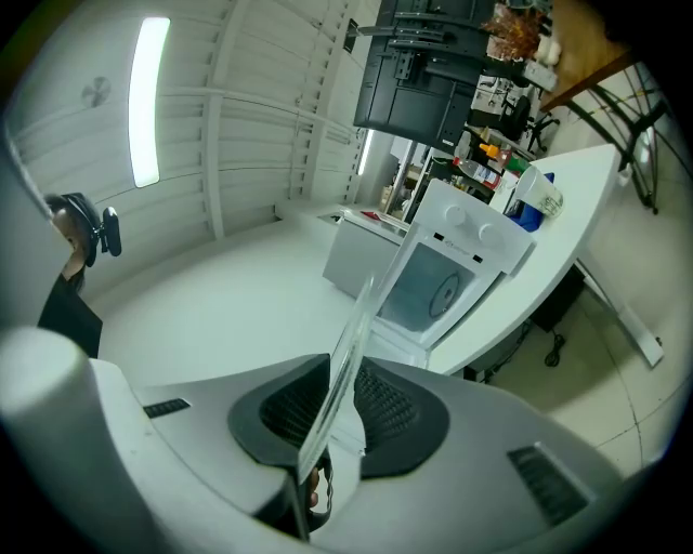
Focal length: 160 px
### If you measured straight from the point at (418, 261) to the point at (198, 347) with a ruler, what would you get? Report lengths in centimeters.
about 125.5 centimetres

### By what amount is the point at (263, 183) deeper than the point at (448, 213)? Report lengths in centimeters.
about 165.0 centimetres

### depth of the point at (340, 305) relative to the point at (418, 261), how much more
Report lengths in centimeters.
about 59.9 centimetres

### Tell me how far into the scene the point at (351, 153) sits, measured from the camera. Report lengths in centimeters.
about 298.4 centimetres

